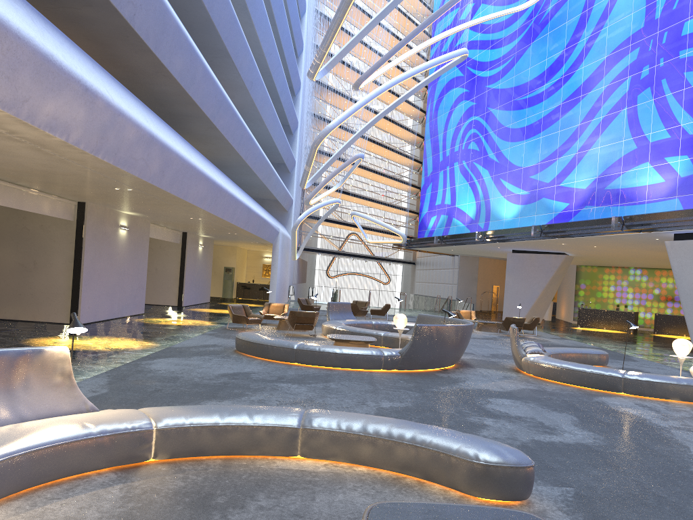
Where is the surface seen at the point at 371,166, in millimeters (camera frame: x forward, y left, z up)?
(53472, -2262, 10123)

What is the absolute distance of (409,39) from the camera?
869 inches

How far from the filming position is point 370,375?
11342 millimetres

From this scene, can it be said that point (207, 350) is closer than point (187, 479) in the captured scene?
No

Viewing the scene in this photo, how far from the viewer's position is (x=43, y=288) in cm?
1676

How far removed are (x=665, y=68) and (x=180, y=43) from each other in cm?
1824

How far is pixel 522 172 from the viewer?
101 feet

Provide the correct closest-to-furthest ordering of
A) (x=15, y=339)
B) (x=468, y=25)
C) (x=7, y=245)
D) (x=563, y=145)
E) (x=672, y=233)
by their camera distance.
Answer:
(x=15, y=339) → (x=7, y=245) → (x=672, y=233) → (x=468, y=25) → (x=563, y=145)

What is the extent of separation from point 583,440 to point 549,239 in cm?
2161

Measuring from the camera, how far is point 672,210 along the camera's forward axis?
19477mm

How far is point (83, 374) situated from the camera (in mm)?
9491

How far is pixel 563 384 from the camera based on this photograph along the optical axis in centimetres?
1182

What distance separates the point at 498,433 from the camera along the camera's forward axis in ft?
24.5

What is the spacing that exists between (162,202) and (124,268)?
5.12m

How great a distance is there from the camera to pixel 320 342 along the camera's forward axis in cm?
1637

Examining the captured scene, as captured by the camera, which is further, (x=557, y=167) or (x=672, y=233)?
(x=557, y=167)

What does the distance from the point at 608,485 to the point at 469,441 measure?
1531 millimetres

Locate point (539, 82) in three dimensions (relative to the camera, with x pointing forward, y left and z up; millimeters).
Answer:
(29737, -9579, 9824)

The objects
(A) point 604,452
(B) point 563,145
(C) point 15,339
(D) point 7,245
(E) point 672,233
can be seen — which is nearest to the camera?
(A) point 604,452

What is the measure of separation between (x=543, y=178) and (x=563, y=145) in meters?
1.92

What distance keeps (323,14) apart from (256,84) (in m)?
26.7

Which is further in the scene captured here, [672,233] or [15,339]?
[672,233]

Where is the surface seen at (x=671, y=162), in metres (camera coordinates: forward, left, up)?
(21.65, -11.74, 4.27)
